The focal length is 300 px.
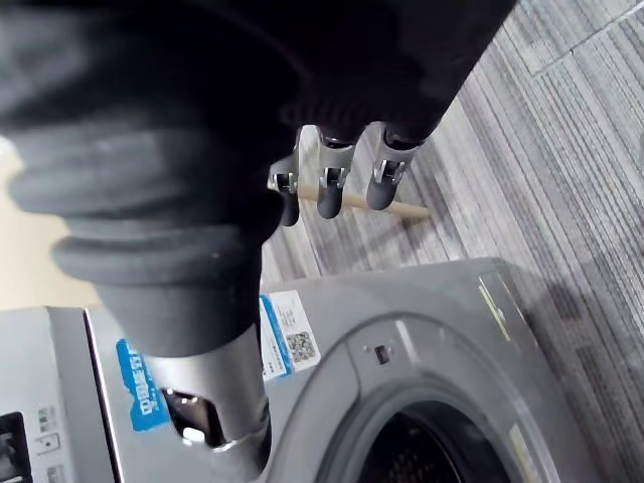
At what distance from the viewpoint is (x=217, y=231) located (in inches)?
1.97

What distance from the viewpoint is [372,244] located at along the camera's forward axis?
809 mm

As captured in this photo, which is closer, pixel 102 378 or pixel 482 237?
pixel 102 378

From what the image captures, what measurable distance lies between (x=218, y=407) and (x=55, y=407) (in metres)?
0.14

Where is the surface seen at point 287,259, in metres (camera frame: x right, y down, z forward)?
(-0.100, 0.017, 1.093)

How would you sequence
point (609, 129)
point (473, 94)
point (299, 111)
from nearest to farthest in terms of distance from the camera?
point (299, 111) < point (609, 129) < point (473, 94)

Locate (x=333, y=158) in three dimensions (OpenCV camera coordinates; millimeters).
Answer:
(9, -49, 156)

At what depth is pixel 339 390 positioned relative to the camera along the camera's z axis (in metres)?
0.25

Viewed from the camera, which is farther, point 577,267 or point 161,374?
point 577,267

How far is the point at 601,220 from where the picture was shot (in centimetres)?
47.5

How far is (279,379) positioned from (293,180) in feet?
0.48

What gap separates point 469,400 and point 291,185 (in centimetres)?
33.9

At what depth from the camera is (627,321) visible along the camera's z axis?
45.9 cm

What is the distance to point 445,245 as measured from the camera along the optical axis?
2.173 ft

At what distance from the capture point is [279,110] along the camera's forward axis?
2.04 inches

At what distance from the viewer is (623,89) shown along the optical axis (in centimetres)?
44.4

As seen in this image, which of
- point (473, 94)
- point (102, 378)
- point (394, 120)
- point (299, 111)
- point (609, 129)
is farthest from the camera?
point (473, 94)

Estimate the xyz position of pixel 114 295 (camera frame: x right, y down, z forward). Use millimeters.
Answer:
(-35, 7, 53)

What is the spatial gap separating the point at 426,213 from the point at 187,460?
2.099 feet

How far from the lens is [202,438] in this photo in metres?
0.07

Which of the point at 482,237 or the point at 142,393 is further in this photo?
the point at 482,237

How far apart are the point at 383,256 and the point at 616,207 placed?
0.44m

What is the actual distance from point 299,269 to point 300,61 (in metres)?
1.00
